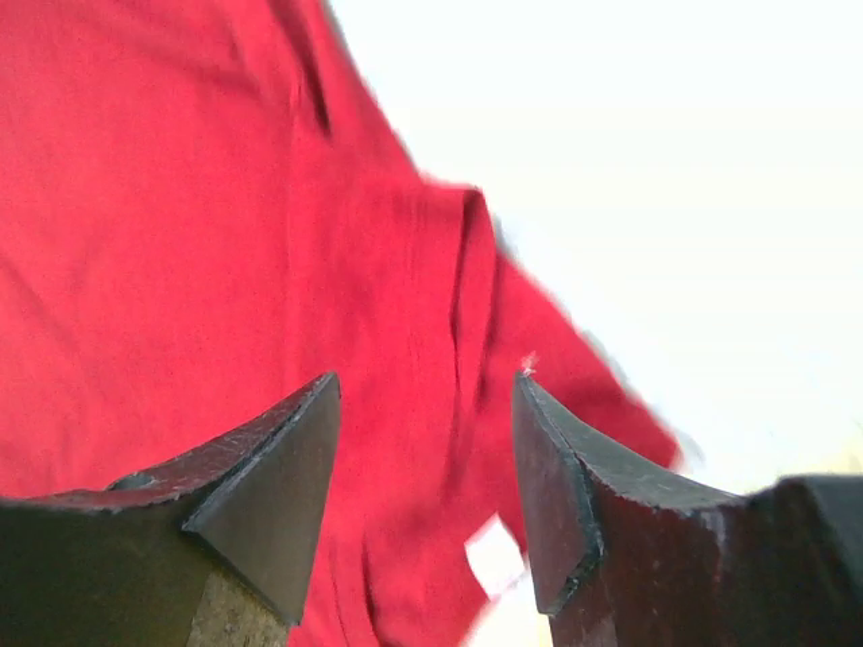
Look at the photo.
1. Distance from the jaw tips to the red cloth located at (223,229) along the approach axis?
About 137mm.
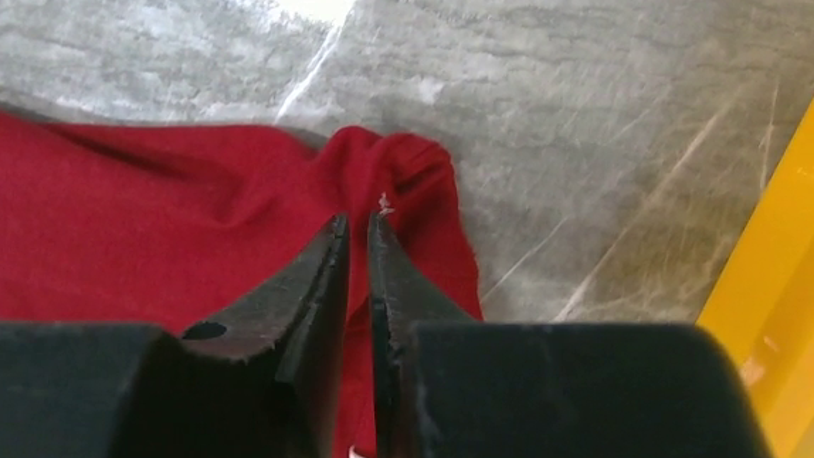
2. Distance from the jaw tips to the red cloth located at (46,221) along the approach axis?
About 28mm.
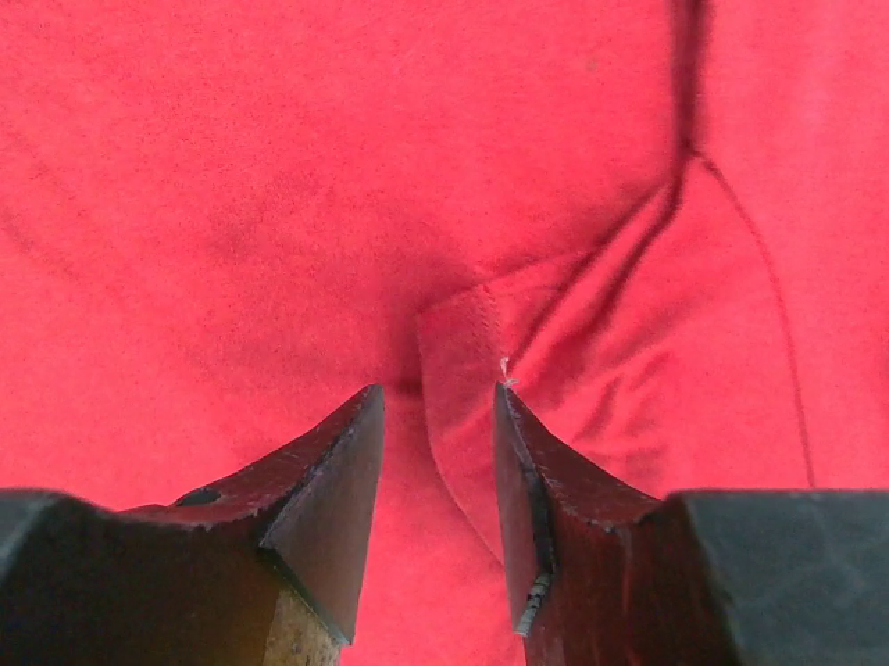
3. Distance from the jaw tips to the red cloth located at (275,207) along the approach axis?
About 36mm.
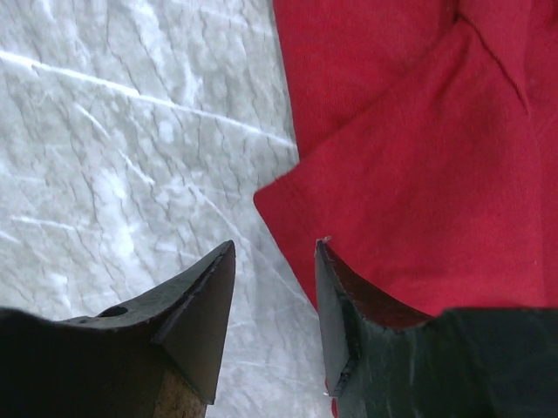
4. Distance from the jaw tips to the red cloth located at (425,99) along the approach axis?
About 37mm.
